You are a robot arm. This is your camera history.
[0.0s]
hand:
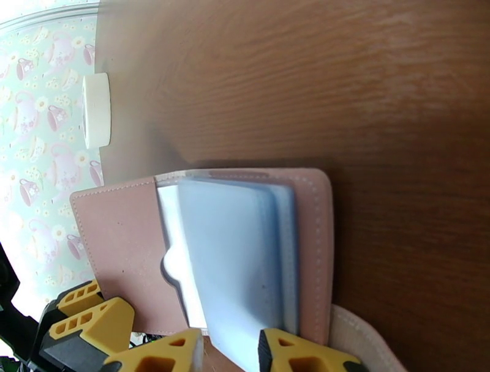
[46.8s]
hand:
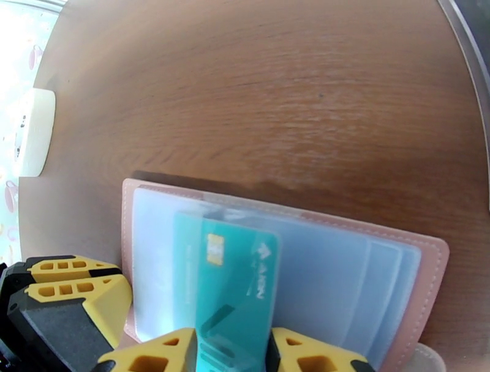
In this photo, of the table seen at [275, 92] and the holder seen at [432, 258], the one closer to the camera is the holder.
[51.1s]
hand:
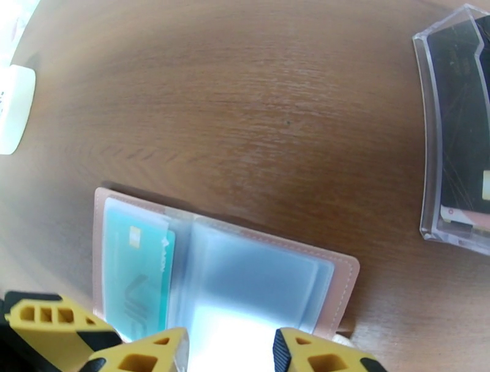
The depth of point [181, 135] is thirteen centimetres.
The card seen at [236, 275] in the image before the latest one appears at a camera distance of nine centimetres.
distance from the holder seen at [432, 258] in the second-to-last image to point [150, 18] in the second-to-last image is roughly twenty-one centimetres
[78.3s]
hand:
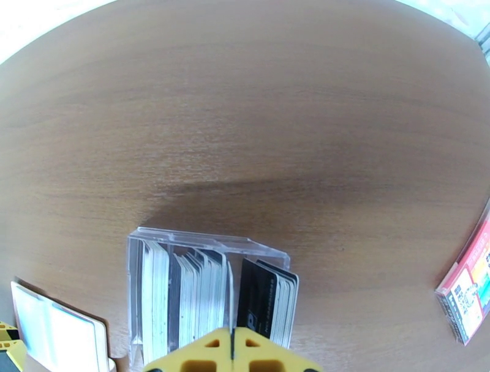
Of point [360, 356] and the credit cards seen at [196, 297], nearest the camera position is the credit cards seen at [196, 297].
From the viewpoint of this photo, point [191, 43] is twenty-one centimetres away.
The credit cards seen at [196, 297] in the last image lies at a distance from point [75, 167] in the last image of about eighteen centimetres.
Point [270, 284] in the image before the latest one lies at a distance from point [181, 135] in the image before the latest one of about nine centimetres.
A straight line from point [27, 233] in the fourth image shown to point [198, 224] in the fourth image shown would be twenty-one centimetres long.
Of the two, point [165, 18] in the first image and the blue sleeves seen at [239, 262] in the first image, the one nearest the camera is the blue sleeves seen at [239, 262] in the first image.
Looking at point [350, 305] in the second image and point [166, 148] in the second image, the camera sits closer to point [350, 305] in the second image.
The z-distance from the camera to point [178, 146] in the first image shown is fourteen centimetres.
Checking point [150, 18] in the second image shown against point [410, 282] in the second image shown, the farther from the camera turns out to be point [150, 18] in the second image shown.
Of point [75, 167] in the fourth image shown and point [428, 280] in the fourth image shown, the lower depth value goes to point [428, 280] in the fourth image shown.
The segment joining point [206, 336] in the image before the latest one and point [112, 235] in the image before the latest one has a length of nine centimetres.
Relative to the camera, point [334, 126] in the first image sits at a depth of six centimetres.
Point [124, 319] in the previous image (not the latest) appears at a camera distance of fifteen centimetres.
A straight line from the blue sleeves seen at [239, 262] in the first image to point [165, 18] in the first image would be fifteen centimetres long.
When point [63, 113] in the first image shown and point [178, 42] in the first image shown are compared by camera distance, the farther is point [63, 113] in the first image shown.
